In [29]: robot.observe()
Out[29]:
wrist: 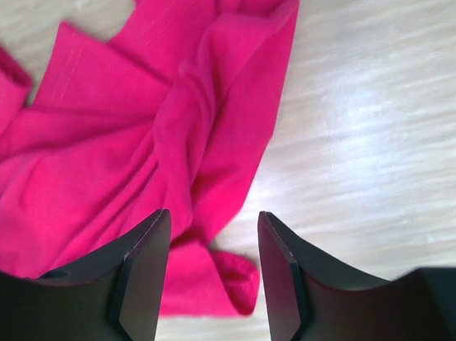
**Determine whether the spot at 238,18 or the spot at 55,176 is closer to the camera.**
the spot at 238,18

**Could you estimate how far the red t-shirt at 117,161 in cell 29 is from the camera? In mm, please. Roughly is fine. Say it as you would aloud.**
two hundred sixty-three millimetres

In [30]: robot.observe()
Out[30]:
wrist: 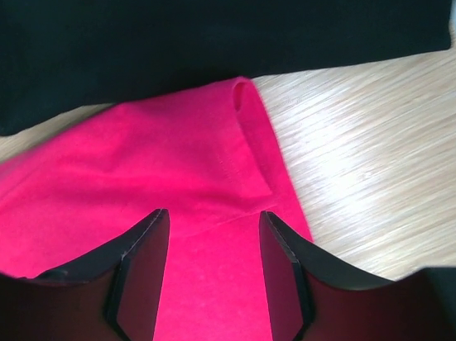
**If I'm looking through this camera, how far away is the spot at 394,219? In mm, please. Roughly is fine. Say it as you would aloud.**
two hundred forty-seven millimetres

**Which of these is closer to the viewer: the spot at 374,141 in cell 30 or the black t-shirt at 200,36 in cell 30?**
the black t-shirt at 200,36 in cell 30

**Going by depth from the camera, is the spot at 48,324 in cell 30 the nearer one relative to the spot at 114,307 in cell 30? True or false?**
true

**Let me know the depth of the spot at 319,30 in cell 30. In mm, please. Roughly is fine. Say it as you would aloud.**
one hundred ninety-seven millimetres

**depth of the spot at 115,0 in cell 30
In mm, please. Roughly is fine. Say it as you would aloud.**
one hundred ninety-three millimetres

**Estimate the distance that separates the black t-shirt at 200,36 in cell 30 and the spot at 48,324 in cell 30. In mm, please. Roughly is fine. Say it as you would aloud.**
one hundred eighty-two millimetres

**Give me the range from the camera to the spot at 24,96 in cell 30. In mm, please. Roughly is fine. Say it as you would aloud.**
two hundred two millimetres

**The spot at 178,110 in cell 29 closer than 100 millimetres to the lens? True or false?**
false

